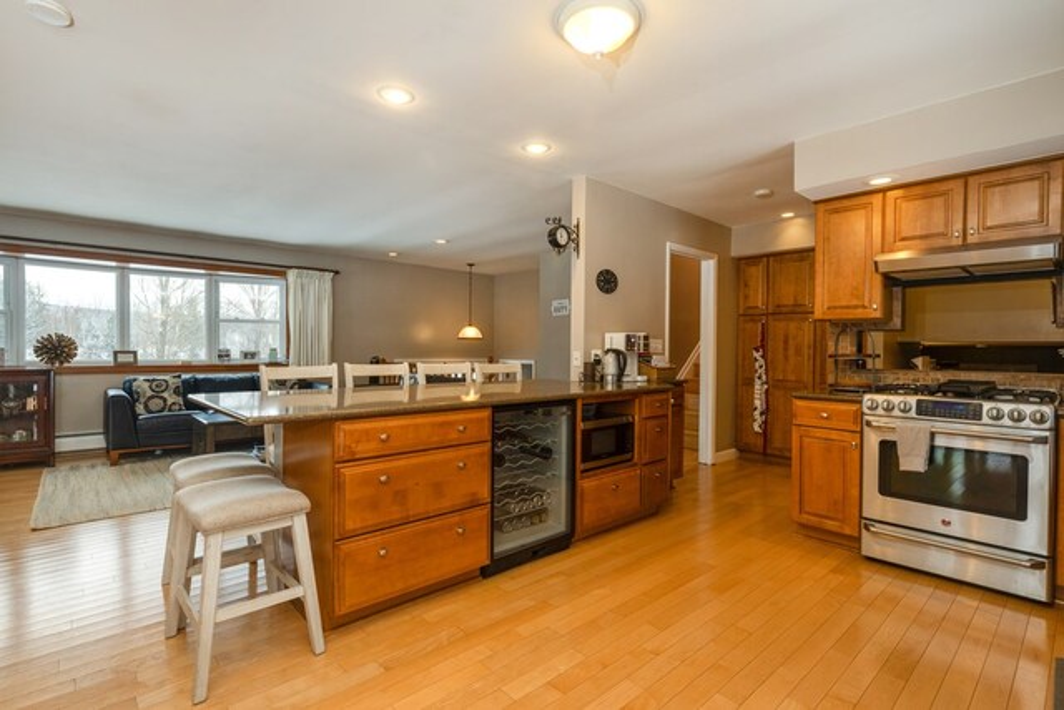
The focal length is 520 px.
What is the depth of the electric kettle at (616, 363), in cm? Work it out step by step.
Opposite edges: (614, 348), (614, 384)
True size ≈ 26.2 cm
Size in the image = 384 − 348 = 36 px
Distance from the camera = focal length × true size ÷ size in the image = 520 × 26.2 ÷ 36 = 378.4 cm
